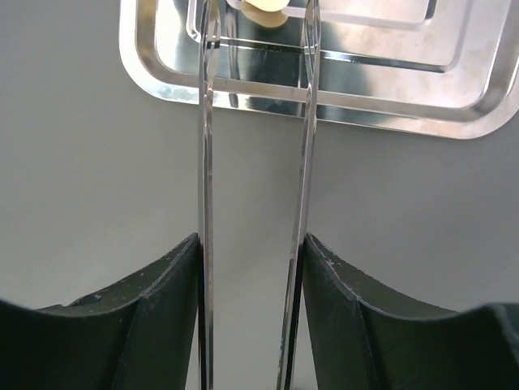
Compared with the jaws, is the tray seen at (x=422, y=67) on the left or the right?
right

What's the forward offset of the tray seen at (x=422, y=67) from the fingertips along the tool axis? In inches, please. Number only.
5

